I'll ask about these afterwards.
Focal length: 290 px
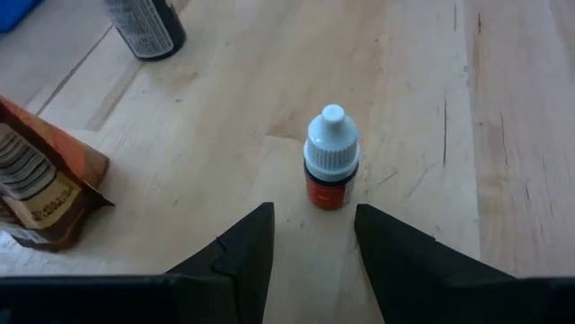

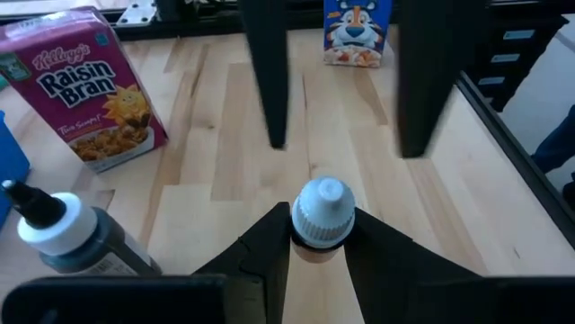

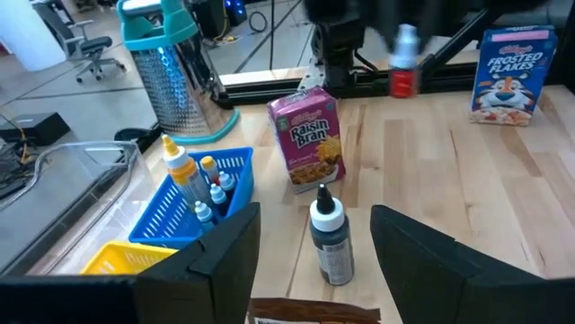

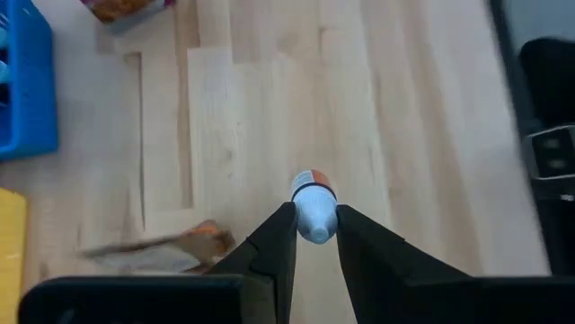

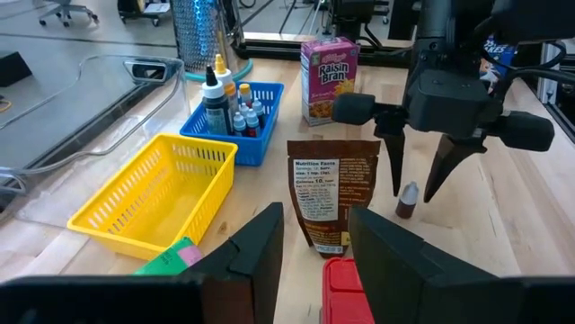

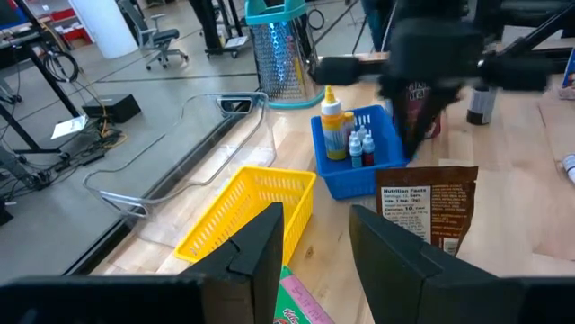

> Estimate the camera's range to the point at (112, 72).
4147 millimeters
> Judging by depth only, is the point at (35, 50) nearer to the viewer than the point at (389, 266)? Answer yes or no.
no
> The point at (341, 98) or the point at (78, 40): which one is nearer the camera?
the point at (341, 98)
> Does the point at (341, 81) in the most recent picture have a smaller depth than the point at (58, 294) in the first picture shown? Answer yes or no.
no
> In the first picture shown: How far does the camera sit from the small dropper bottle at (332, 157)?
84 millimeters
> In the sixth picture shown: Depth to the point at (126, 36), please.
4436 millimeters
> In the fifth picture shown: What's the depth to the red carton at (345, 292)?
188 millimeters
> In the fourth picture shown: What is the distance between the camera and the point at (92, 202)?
254 millimeters
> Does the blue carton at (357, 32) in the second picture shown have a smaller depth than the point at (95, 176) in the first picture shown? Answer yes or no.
no
